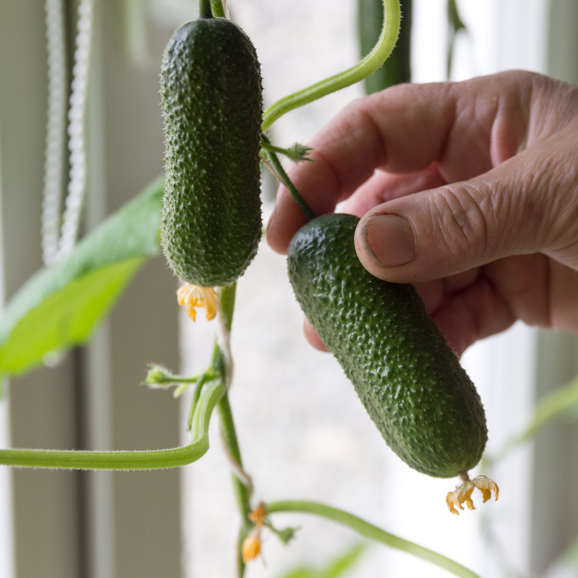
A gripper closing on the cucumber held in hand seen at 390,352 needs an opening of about 1.3 inches.
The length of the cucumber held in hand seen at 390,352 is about 4.1 inches.
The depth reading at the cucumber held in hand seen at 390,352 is 13.3 inches.
